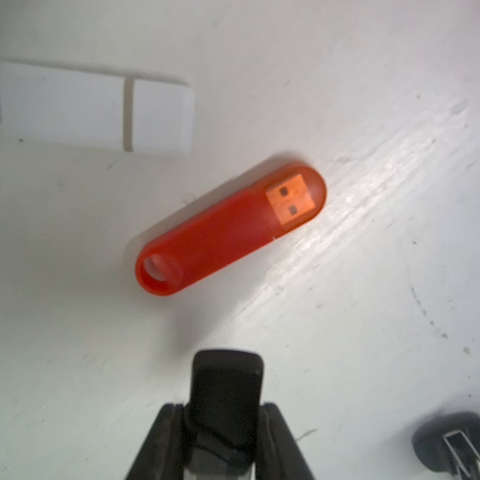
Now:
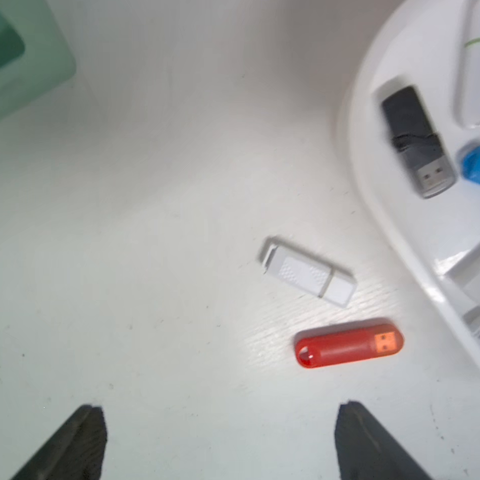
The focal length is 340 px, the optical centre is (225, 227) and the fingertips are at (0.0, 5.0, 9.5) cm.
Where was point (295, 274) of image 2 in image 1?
[58, 111]
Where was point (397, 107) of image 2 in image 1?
out of view
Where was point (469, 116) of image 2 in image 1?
out of view
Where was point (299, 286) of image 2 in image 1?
[76, 135]
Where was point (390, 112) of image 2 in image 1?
out of view
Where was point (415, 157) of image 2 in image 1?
out of view
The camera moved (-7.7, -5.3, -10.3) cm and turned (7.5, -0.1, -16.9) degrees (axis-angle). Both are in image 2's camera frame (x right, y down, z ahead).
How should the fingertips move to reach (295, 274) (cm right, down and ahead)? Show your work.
Same point in image 1: (58, 111)
Lens distortion: small
Without the rotation = (58, 111) rotated by (-7.5, 0.1, 16.9) degrees = (99, 117)
Shift in x = 99 - 295 = -196 px
Pixels from centre = 99 - 225 = -126 px
Depth = (focal length * move right - pixels from centre * move ahead) / shift = (340 * (-7.7) - (-126) * (-10.3)) / (-196) = (-2618 - 1297.8) / (-196) = -3915.8 / (-196) = 20.0 cm
Right of the camera: about 4.1 cm
Down from the camera: about 2.6 cm
Offset = (right, down, depth) - fingertips = (4.1, 2.6, 20.0) - (0.0, 5.0, 9.5) = (4.1, -2.4, 10.5) cm
Between the fingers? no
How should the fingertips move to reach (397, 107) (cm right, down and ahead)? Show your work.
Same point in image 1: out of view, so can't triangulate
Depth: about 17.4 cm
Right of the camera: about 8.8 cm
Down from the camera: about -5.8 cm
Offset = (right, down, depth) - fingertips = (8.8, -5.8, 17.4) - (0.0, 5.0, 9.5) = (8.8, -10.8, 7.9) cm
Between the fingers? no
